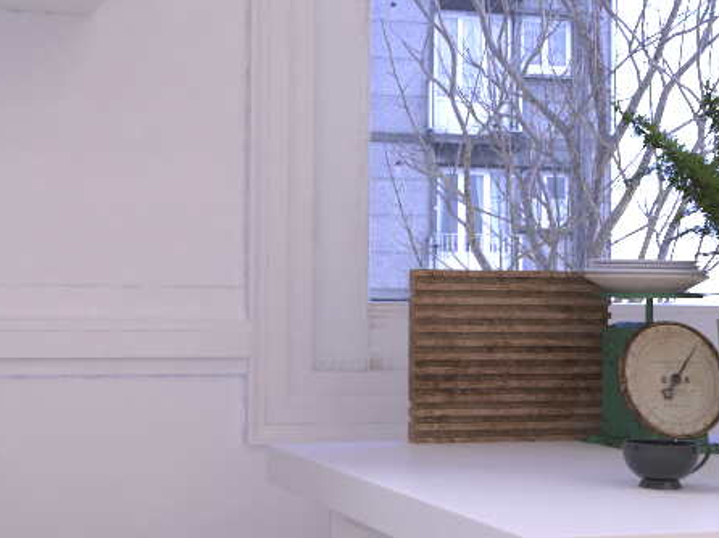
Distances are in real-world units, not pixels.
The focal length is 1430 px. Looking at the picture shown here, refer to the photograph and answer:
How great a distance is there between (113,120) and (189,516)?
61 cm

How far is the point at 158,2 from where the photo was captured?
2146mm

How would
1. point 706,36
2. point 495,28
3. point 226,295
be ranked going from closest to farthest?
1. point 226,295
2. point 706,36
3. point 495,28

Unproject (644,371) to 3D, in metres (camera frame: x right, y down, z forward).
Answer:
(0.37, 0.13, 1.91)

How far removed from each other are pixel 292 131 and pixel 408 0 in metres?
3.83

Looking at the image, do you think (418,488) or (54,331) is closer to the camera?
(418,488)

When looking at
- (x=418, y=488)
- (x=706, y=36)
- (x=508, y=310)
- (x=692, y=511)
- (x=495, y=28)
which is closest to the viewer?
(x=692, y=511)

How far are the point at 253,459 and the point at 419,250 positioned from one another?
3782mm

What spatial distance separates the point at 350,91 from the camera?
2294mm

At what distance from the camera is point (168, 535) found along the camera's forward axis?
2.14 meters

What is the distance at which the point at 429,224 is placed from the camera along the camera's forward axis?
5951mm

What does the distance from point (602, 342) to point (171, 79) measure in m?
0.74

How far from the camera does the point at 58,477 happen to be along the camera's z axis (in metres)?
2.09

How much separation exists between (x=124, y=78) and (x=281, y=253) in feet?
1.18

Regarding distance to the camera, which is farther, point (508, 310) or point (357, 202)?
point (357, 202)

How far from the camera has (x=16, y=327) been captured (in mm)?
2044

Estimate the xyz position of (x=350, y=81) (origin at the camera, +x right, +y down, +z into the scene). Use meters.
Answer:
(-0.02, -0.30, 2.29)

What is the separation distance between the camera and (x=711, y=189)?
187 cm

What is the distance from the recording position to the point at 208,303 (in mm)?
2163

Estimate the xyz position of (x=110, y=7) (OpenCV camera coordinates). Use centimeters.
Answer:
(-37, -39, 212)

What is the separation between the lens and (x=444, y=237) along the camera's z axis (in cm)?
597

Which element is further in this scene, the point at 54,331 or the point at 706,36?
the point at 706,36

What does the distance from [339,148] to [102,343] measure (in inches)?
19.7
